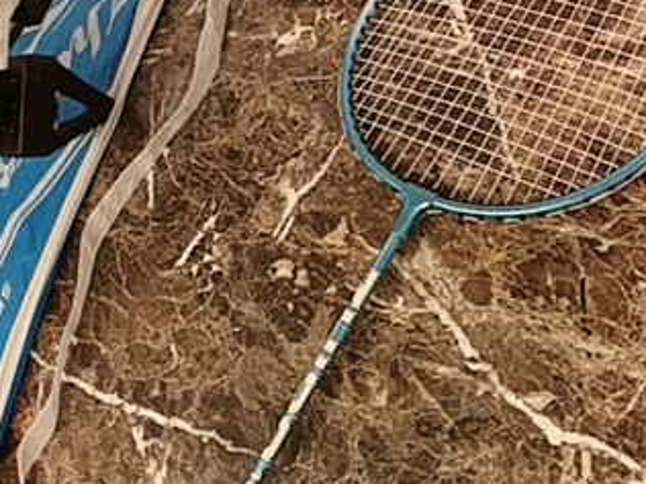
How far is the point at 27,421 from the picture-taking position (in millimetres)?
445

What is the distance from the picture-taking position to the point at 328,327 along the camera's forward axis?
1.140ft

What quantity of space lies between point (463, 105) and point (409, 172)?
0.04m

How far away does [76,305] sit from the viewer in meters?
0.45

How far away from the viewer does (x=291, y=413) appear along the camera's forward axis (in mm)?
325

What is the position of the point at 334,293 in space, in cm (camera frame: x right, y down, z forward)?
(0.6, 2.6, 35.3)

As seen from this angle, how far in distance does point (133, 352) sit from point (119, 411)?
0.04m

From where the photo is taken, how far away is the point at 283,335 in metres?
0.36

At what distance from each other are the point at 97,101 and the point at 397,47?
0.743 feet

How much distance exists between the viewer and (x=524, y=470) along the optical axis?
273 mm

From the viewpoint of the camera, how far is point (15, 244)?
0.50 meters

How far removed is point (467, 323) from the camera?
0.31 meters

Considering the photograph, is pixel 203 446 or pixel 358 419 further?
pixel 203 446

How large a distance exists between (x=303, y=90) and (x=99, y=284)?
18.3cm

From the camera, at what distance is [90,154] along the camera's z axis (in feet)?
1.62

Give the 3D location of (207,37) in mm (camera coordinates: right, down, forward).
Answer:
(-84, -146, 485)

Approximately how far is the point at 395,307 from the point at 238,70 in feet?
0.69

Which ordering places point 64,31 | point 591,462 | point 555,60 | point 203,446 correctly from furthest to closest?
point 64,31
point 203,446
point 555,60
point 591,462

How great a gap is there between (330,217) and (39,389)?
24.1cm

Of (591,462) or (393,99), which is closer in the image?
(591,462)

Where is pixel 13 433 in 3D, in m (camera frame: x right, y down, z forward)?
(-0.220, 0.130, 0.449)

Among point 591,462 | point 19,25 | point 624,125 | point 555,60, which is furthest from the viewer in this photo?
point 19,25

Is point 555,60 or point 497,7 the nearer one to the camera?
point 555,60
